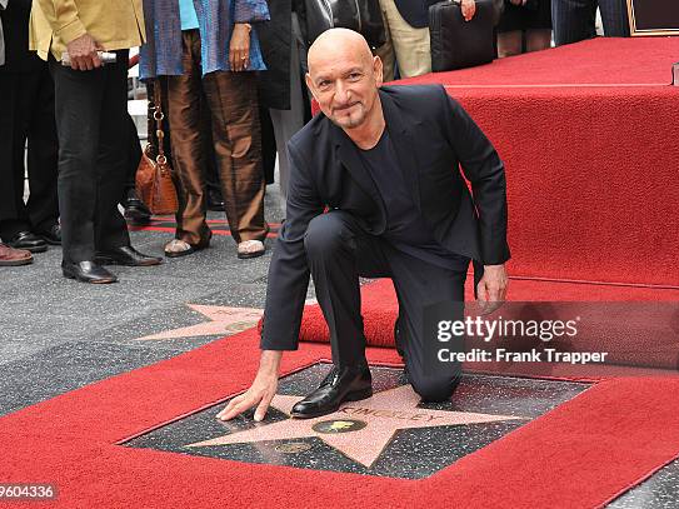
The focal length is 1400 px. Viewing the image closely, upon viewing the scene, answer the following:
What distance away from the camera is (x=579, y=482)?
3.01 meters

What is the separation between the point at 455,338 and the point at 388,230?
371mm

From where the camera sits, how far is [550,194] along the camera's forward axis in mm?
4599

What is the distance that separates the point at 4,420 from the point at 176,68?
105 inches

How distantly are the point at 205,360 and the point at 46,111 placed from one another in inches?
111

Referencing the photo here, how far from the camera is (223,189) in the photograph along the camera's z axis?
637 centimetres

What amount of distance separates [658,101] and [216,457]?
72.6 inches

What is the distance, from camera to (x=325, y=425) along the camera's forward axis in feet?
11.9

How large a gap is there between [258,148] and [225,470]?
3.27 meters

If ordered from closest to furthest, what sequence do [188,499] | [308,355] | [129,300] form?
[188,499] < [308,355] < [129,300]

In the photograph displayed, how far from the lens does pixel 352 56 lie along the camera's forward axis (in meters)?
3.54

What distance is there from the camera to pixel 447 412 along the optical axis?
370cm

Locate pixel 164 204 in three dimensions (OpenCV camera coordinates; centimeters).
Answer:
(-78, -22, 627)

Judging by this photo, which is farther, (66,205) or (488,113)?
(66,205)

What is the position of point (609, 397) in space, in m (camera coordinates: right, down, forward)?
(0.71, 0.37, 3.65)

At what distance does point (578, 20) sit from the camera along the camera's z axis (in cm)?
727

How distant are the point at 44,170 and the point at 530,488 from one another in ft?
14.2

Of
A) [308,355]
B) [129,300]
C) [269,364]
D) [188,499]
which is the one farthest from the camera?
[129,300]

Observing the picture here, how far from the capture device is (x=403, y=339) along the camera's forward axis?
3.97 metres

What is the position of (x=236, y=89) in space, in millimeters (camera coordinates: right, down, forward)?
(-456, -734, 6220)

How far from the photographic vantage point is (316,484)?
3.11 metres

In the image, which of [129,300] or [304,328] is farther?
[129,300]
